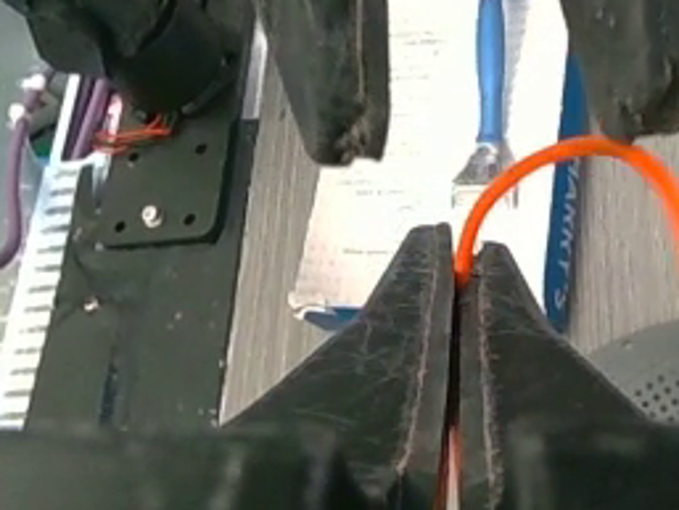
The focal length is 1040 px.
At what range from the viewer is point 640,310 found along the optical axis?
0.436m

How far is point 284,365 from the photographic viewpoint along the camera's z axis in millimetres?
494

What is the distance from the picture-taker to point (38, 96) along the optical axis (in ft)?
2.028

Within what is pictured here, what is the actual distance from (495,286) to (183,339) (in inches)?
16.23

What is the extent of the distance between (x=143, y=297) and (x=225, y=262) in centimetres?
4.6

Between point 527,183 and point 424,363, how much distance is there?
355 millimetres

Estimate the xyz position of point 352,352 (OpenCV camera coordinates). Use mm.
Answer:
(1, 9, 100)

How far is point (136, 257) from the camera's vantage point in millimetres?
549

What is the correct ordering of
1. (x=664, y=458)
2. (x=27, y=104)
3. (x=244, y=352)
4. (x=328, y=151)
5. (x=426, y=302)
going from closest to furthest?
(x=664, y=458), (x=328, y=151), (x=426, y=302), (x=244, y=352), (x=27, y=104)

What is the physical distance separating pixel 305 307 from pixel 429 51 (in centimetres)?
13.4

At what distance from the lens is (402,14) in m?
0.503

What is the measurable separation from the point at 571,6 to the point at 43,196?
523 millimetres

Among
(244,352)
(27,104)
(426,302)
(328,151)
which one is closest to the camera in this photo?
(328,151)

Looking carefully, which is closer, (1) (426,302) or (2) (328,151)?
(2) (328,151)

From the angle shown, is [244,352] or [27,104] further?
[27,104]

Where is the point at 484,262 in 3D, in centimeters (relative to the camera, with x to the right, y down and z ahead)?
(1.8, 0.1, 12.9)

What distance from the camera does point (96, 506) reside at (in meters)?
0.035

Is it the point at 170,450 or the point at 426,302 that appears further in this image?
the point at 426,302

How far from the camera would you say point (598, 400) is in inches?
3.39

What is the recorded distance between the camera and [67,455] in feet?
0.121

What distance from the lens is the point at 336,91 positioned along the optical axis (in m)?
0.084

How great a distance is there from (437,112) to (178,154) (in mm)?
153

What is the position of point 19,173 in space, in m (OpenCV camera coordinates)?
(-0.176, -0.047, 0.600)
